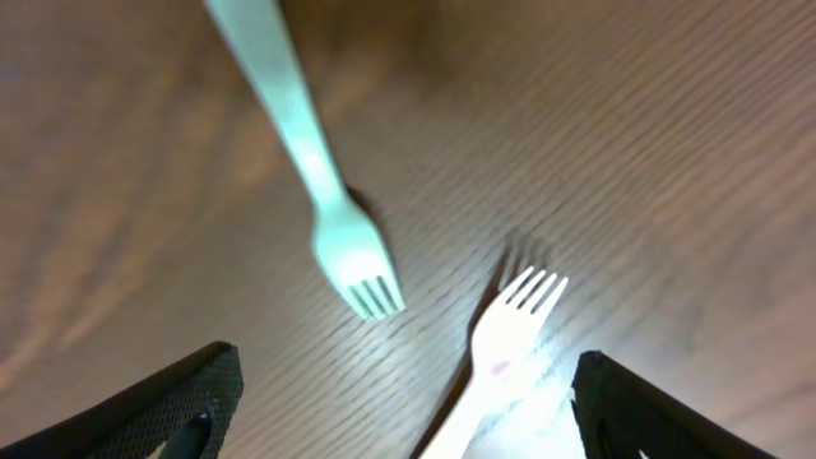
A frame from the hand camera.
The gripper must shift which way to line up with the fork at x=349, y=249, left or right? Left.
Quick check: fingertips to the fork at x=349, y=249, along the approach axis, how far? 8.0 cm.
